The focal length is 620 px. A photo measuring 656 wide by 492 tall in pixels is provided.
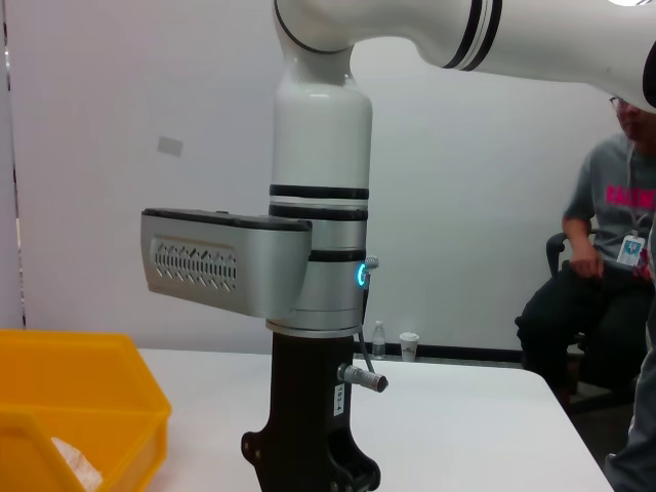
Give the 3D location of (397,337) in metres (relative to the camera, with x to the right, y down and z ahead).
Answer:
(0.343, 0.404, 2.814)

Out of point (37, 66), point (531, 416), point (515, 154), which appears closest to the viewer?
point (531, 416)

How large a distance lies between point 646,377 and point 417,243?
124.0cm

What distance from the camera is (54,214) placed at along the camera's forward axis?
80.8 cm

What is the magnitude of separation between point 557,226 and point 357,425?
2.263 meters

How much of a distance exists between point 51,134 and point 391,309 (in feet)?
7.034

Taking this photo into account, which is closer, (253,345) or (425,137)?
(253,345)

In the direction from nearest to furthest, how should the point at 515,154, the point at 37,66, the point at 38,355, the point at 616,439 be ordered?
the point at 38,355 → the point at 37,66 → the point at 616,439 → the point at 515,154

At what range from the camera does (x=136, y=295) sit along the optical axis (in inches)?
32.54

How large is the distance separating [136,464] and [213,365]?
318mm

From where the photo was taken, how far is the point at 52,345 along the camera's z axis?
19.33 inches

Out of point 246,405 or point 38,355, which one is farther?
point 246,405

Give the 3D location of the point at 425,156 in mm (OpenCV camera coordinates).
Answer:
(433, -382, 2587)

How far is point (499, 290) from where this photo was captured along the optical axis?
2729mm

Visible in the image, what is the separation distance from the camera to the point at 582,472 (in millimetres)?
535

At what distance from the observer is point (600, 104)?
2.511 meters

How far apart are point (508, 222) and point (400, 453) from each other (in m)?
2.228

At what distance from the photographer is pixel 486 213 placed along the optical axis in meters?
2.638

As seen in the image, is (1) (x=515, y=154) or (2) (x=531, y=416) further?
(1) (x=515, y=154)

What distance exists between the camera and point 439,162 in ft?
8.497

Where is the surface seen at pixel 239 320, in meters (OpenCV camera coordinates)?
(-0.108, 0.096, 0.827)

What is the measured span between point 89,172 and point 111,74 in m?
0.126

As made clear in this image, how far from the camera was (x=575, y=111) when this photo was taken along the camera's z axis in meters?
2.518
